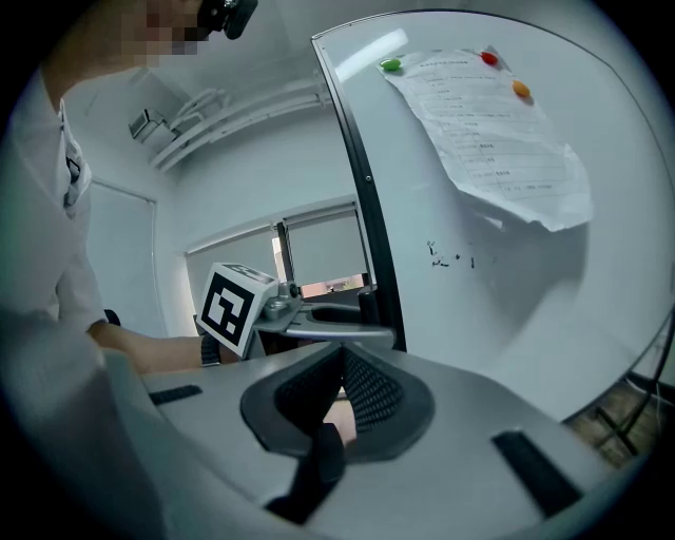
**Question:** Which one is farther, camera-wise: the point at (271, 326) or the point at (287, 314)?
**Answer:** The point at (287, 314).

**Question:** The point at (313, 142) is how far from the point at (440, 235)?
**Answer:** About 163.5 cm.

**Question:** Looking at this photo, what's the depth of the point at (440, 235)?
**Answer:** About 14.4 cm.

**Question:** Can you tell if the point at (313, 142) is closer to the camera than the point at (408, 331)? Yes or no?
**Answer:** No.

